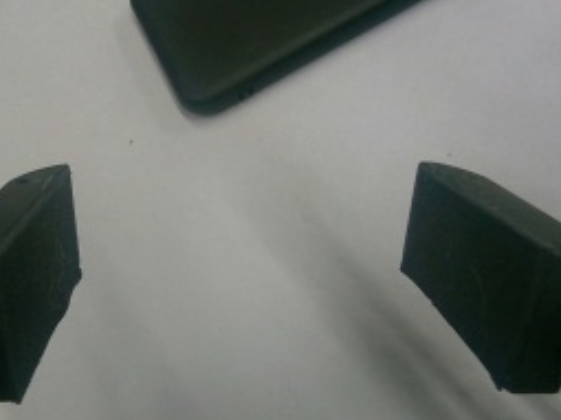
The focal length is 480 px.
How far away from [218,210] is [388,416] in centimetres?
8.0

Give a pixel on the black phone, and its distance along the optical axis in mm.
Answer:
(304,7), 174 mm

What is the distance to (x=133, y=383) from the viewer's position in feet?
0.48

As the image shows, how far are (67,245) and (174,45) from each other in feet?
0.37

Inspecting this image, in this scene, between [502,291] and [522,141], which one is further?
[522,141]

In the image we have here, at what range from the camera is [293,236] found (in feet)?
0.51

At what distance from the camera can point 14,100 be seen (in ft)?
0.65

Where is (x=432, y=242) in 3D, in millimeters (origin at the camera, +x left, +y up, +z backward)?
(-30, -7, -102)

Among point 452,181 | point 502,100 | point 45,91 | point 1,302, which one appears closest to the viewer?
point 1,302

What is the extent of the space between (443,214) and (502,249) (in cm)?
1.6

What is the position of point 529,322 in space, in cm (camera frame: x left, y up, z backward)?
(-3.7, -1.7, -7.9)

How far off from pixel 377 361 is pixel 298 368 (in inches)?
0.87

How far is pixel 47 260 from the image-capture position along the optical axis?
8.0cm

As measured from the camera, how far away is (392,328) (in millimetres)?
142

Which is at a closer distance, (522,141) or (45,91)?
(522,141)

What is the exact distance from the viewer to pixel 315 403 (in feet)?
0.45

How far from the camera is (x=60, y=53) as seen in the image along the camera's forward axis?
0.20 meters

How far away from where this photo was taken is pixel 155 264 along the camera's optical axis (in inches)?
6.30
